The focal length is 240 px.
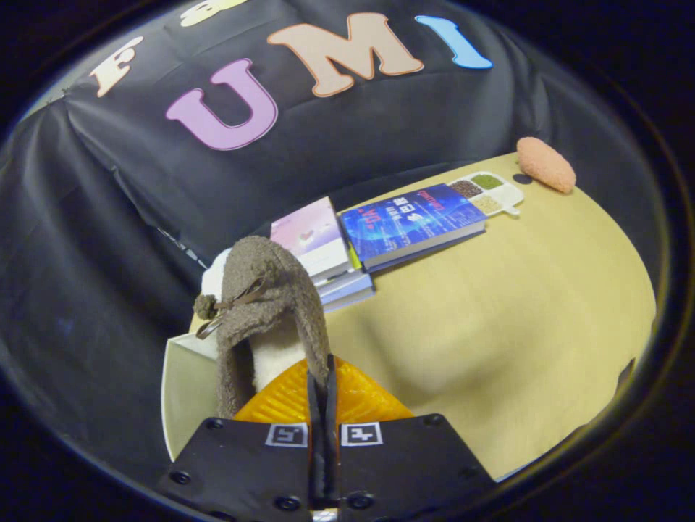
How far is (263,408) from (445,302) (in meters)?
0.356

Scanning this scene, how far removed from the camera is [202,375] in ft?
1.021

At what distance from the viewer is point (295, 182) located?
71.9 cm

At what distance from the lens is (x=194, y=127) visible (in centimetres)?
49.9

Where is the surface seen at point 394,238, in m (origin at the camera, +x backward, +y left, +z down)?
(-0.427, -0.086, -0.048)

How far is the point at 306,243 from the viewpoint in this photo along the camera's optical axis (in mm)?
457

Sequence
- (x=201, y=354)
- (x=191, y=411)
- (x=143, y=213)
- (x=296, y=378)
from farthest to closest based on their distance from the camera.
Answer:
(x=143, y=213), (x=201, y=354), (x=191, y=411), (x=296, y=378)

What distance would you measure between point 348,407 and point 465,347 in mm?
292

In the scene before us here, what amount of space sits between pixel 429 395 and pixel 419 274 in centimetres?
24.8

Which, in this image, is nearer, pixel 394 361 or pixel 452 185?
pixel 394 361

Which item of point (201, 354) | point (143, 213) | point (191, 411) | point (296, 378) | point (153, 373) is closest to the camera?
point (296, 378)

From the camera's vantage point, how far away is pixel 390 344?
358mm

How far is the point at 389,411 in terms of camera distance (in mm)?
80

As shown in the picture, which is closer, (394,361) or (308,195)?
(394,361)

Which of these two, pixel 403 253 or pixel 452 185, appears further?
pixel 452 185

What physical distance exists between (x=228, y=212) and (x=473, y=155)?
0.890 meters

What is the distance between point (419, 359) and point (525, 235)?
35.2 cm

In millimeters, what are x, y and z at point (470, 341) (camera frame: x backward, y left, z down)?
(-306, -190, 136)

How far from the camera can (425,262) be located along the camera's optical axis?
0.448 m

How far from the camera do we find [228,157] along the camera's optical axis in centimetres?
60.9

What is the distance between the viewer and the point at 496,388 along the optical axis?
0.236 metres

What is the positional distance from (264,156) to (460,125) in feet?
2.092

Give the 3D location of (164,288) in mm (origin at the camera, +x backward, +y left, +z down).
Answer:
(-664, 652, 108)
